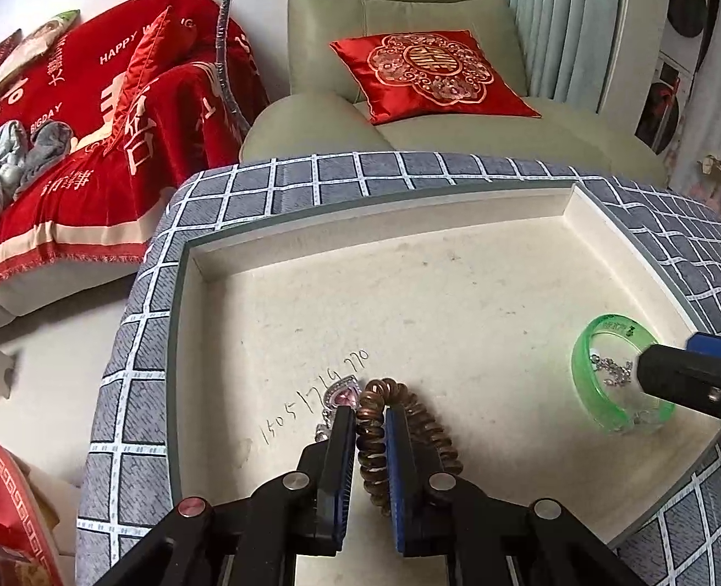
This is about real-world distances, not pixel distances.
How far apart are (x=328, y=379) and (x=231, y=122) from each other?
0.648 m

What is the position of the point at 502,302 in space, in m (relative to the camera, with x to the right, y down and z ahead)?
(0.082, 0.004, 0.184)

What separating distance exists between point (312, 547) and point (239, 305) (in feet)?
0.493

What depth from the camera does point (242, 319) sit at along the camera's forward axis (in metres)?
0.181

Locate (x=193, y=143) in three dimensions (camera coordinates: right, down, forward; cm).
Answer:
(-34.4, -31.5, 59.3)

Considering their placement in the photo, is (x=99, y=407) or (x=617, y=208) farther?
(x=617, y=208)

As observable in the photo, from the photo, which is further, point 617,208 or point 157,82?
point 157,82

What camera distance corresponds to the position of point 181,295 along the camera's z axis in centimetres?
16.0

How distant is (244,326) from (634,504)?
229 millimetres

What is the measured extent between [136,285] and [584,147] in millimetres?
817

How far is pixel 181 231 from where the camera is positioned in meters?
0.238

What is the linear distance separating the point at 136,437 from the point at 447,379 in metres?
0.161

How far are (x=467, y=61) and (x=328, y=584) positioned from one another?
0.967m

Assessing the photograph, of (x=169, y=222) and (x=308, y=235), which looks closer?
(x=308, y=235)

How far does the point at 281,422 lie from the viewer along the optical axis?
14.1 centimetres

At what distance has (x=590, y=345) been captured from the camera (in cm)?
14.8

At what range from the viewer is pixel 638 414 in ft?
0.417

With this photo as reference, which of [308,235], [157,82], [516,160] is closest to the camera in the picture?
[308,235]

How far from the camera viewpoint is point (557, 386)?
147 millimetres

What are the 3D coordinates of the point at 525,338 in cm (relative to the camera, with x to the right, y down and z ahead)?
(8.9, 2.3, 16.7)

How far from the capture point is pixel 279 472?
126 mm

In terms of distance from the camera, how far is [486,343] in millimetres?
166

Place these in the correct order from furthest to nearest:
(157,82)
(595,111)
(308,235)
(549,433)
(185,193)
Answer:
(595,111) > (157,82) > (185,193) > (308,235) > (549,433)
